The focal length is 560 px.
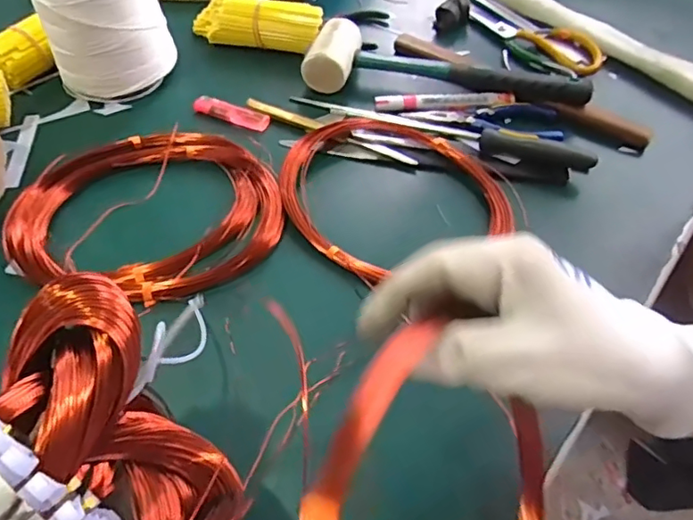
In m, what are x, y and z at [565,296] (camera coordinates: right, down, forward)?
(0.093, 0.015, 0.238)

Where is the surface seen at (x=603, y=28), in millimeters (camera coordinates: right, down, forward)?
(295, -265, 623)

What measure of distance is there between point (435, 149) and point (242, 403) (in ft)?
0.951

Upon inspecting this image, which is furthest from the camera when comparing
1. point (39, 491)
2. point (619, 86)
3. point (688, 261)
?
point (688, 261)

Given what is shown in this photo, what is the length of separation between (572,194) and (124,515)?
438mm

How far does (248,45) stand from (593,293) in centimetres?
49.9

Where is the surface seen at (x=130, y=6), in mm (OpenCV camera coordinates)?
(-204, -240, 518)

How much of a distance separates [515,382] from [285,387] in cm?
19.7

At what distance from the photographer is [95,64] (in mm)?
551

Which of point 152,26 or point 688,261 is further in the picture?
point 688,261

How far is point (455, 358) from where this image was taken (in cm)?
23.8

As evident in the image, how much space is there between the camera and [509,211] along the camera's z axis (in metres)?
0.478

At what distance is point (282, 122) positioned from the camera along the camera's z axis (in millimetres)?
558

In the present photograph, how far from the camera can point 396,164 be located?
1.719ft

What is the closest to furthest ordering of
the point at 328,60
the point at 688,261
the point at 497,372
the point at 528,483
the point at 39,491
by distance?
the point at 39,491, the point at 497,372, the point at 528,483, the point at 328,60, the point at 688,261

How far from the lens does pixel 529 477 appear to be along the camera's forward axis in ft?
0.977

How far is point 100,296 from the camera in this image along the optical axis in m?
0.271

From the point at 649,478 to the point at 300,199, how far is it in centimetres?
31.4

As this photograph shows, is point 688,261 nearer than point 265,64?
No

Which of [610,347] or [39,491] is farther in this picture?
[610,347]

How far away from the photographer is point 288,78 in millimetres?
595

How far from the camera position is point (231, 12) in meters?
0.602

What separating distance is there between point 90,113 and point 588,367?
0.534 m
